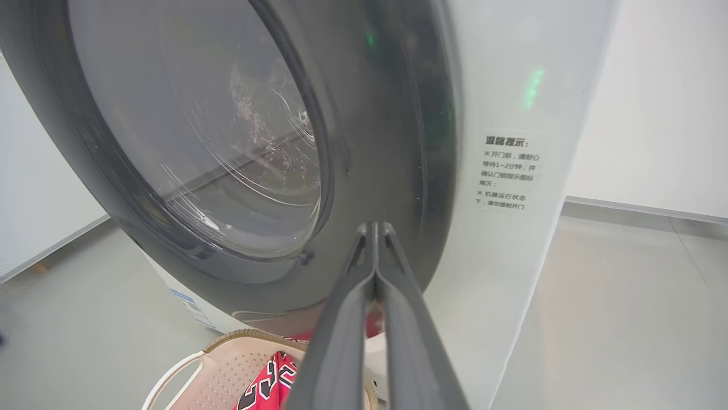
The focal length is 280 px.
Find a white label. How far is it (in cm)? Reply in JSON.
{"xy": [512, 160], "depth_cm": 16.1}
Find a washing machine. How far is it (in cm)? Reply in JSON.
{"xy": [160, 78], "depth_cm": 30.5}
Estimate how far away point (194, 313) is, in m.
0.56
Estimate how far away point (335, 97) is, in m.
0.14
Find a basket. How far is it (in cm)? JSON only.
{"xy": [231, 360], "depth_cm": 44.0}
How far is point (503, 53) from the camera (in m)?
0.14
